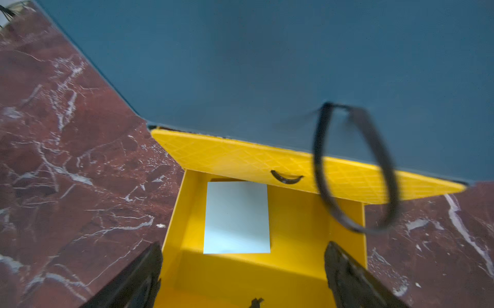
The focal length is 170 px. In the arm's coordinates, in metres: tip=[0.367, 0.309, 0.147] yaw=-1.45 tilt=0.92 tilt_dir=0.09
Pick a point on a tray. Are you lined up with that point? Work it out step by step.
Tray: pixel (236, 217)
Where the gripper would land if it went straight down: (239, 246)
Error right in the picture ≈ -0.004 m
Error up in the picture ≈ 0.030 m
Picture right, in the arm's axes = (cos(yaw), sin(yaw)) = (cos(-1.45), sin(-1.45)) = (0.121, -0.993)
Picture up, in the arm's axes = (-sin(yaw), cos(yaw)) = (0.993, 0.121)
Move = error right × picture right + error up × picture up = -0.004 × (0.121, -0.993) + 0.030 × (0.993, 0.121) = (0.029, 0.008) m
New position = tip + move = (0.367, 0.309) + (0.029, 0.008) = (0.396, 0.317) m
Distance to move = √(0.029² + 0.008²) = 0.030 m
Lined up (within 0.02 m)? 0.030 ≥ 0.02, so no
